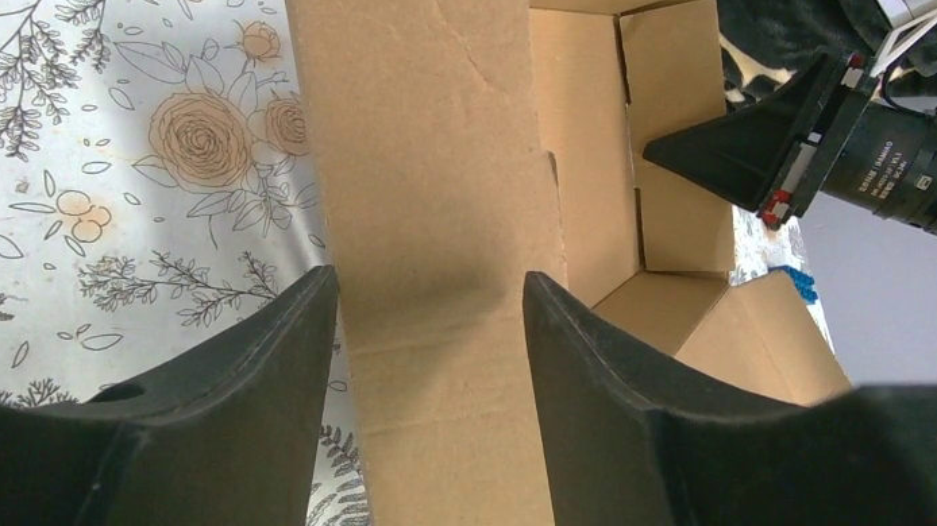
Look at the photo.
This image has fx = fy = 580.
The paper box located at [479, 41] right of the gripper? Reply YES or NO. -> YES
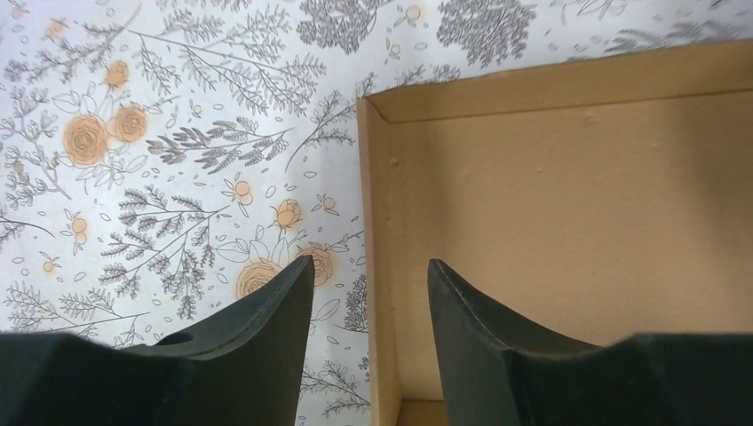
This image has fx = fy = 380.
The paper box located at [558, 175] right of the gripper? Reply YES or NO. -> YES
